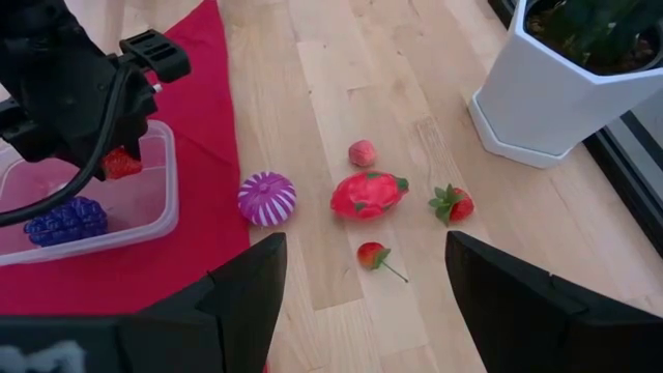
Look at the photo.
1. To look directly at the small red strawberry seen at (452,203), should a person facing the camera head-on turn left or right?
Left
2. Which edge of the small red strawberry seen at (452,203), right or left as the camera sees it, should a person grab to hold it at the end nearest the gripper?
Left
